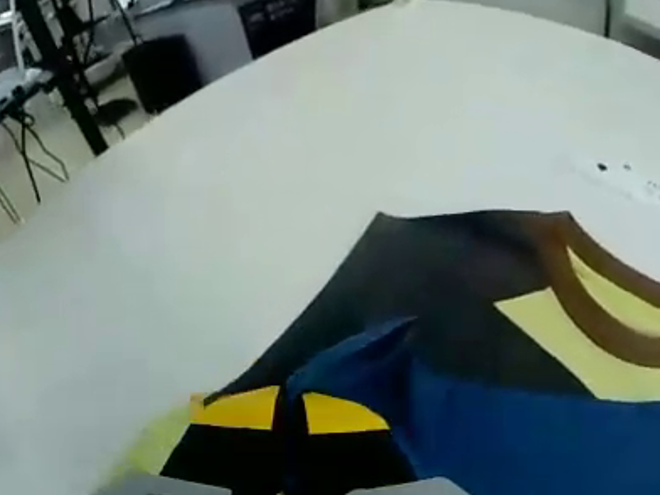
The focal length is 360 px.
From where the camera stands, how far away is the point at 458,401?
5.57 inches

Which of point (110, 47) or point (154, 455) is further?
point (110, 47)

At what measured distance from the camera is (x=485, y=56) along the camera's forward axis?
16.13 inches

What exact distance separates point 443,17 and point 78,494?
81.6 centimetres

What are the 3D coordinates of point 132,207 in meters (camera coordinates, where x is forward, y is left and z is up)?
(0.274, 0.171, 0.033)

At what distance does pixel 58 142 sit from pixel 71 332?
3.17 metres

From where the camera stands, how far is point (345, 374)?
142 mm

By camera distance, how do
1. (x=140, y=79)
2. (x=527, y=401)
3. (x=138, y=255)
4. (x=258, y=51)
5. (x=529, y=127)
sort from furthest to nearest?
1. (x=140, y=79)
2. (x=258, y=51)
3. (x=529, y=127)
4. (x=138, y=255)
5. (x=527, y=401)

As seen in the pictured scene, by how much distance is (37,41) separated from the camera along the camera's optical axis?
358 millimetres

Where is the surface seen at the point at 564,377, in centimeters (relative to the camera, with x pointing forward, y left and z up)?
(13.9, -11.8, -6.4)

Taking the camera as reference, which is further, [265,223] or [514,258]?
[265,223]

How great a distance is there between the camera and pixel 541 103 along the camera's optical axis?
311 mm

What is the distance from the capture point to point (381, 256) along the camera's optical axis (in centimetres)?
20.0

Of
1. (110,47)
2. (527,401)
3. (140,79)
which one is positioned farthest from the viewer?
(110,47)

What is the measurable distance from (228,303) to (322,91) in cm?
27.5

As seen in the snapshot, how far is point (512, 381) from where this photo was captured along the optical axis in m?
0.14

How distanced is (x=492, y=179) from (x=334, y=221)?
0.12m

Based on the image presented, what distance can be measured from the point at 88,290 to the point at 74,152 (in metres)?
2.70

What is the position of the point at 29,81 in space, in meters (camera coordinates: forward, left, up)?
(0.292, 0.372, 0.209)

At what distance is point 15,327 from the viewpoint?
0.20 m

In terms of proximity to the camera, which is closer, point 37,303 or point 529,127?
point 37,303

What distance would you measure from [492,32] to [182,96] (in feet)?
7.33

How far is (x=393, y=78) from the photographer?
1.232 feet
